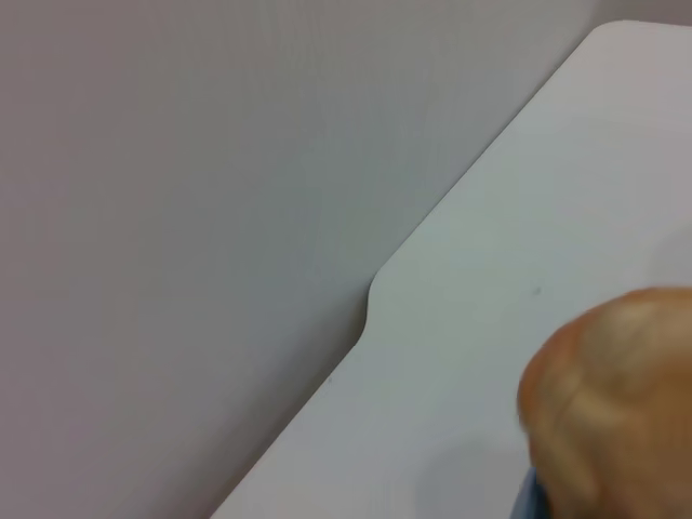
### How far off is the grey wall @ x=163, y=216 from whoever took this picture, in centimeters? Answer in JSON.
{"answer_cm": 28.9}

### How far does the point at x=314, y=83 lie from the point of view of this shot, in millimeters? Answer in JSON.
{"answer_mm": 337}

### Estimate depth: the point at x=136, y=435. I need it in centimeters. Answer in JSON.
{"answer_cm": 32.0}

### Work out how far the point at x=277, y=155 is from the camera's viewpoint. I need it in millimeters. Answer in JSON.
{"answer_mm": 333}

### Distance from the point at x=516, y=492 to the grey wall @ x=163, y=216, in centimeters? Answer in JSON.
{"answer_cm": 21.3}

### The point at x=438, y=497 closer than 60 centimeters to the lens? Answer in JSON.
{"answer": true}

